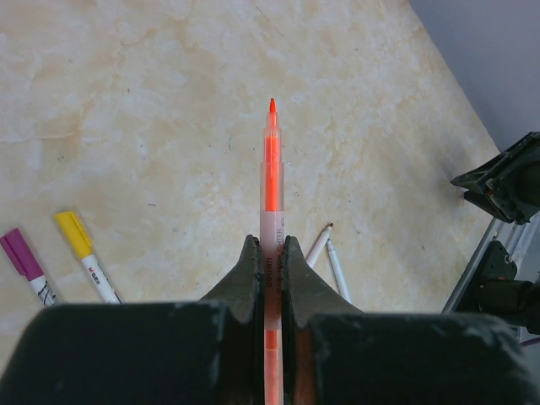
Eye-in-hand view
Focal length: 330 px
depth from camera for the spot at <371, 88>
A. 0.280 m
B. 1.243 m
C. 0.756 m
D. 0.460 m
D
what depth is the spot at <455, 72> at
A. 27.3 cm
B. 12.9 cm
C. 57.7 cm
C
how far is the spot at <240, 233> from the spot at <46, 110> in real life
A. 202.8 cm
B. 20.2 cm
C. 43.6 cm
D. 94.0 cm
B
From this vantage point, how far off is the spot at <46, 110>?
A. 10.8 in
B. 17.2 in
A
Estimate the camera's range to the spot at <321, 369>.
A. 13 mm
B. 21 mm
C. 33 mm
C
